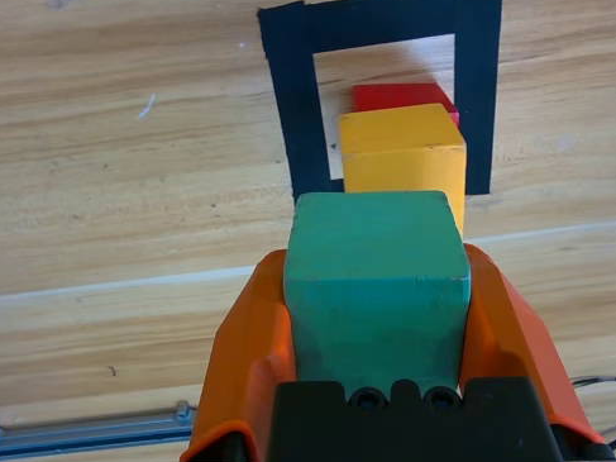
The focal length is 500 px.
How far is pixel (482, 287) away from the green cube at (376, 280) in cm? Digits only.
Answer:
2.5
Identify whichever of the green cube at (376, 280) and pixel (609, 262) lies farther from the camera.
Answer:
pixel (609, 262)
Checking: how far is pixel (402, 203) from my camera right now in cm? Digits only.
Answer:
13.0
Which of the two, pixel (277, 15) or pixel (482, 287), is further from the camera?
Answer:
pixel (277, 15)
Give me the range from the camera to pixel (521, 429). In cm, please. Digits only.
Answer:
6.8
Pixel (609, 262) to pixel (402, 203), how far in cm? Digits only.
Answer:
21.4
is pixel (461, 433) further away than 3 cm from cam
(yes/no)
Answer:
Yes
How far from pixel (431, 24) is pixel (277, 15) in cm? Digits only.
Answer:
6.6
